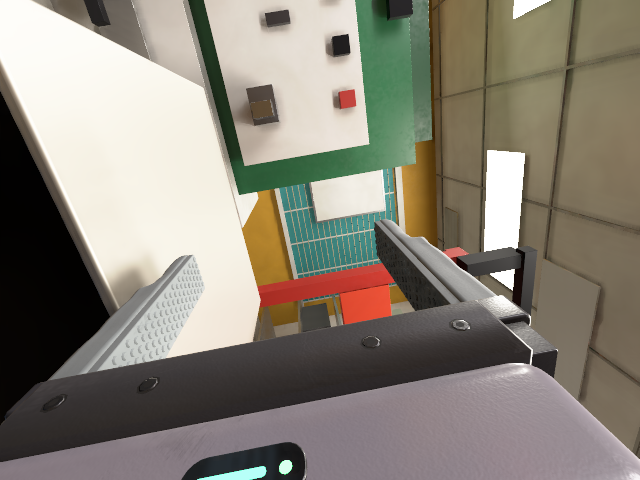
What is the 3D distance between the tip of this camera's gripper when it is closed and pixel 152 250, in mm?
81

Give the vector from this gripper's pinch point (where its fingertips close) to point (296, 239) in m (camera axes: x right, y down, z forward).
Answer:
(-0.369, -0.018, 4.710)

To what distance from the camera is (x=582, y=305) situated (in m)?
2.46

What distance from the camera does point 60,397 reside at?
0.07 metres

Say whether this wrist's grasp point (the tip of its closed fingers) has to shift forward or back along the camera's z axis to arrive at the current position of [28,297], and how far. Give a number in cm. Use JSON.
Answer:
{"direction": "forward", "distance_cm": 9.1}

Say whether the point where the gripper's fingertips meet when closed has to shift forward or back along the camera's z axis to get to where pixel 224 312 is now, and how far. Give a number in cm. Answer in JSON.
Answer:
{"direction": "forward", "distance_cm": 9.9}

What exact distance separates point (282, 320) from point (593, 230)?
4492 millimetres

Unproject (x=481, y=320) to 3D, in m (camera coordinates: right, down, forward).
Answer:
(0.037, 0.018, 0.068)

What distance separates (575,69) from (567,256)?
147.5 centimetres

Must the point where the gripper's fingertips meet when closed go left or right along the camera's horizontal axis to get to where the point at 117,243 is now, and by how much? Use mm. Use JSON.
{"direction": "left", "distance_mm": 81}

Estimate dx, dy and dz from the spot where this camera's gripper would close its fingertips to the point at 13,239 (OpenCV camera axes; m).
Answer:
(-0.261, -0.010, 0.087)

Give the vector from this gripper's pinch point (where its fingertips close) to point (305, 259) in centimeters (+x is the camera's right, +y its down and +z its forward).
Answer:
(-22.8, 32.3, 486.0)

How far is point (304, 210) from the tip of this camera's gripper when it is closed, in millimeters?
4601

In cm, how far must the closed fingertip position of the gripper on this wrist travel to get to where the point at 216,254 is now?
13.5

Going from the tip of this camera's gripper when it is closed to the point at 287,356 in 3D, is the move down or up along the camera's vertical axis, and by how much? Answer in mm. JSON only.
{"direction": "down", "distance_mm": 17}

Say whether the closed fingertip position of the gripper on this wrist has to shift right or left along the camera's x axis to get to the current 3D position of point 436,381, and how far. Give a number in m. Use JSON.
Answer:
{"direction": "right", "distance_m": 0.041}

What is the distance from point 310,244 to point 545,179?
323.6 cm

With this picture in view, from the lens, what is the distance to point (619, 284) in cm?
215.9

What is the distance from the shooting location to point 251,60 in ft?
5.95

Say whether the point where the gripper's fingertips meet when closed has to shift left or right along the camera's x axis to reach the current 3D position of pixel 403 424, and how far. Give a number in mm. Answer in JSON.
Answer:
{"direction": "right", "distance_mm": 33}
